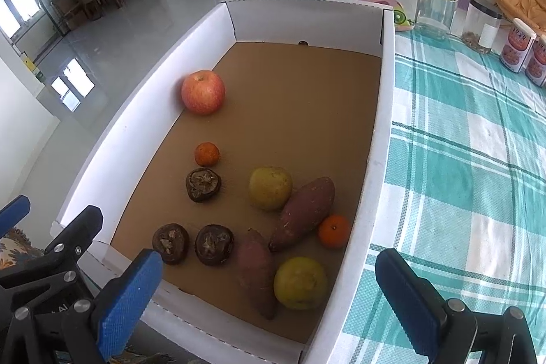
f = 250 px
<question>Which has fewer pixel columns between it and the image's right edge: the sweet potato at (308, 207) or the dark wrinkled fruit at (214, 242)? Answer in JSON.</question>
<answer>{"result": "the sweet potato"}</answer>
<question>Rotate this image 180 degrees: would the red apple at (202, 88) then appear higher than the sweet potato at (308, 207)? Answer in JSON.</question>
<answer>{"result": "no"}</answer>
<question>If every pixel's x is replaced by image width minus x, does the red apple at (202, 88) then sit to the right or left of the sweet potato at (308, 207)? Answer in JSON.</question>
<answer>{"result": "right"}</answer>
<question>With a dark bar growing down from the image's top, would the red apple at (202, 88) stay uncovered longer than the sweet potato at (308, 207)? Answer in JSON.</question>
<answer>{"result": "no"}</answer>
